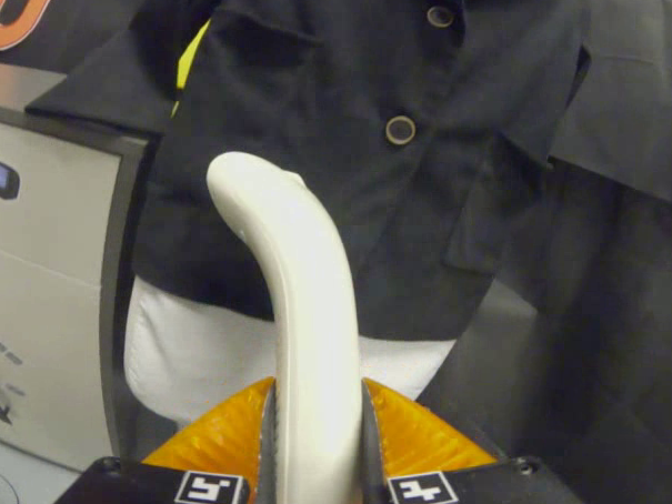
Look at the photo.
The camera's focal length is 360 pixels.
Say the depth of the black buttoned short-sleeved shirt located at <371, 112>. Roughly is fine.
0.25 m
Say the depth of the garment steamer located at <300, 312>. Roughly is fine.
0.12 m
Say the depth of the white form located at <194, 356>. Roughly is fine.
0.28 m
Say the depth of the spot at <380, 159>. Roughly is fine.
0.27 m
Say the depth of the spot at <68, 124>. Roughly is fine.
0.21 m
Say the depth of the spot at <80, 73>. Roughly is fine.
0.20 m
